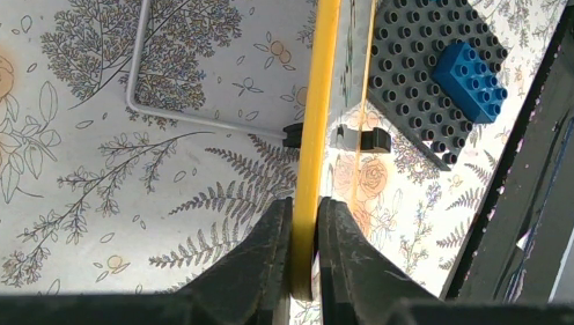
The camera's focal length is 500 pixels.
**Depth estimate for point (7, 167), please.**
25.4 cm

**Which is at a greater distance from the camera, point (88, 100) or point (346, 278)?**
point (88, 100)

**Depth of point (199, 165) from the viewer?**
30.3 cm

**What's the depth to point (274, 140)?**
32.7 cm

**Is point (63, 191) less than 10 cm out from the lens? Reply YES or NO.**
NO

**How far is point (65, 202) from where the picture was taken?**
26.7 cm

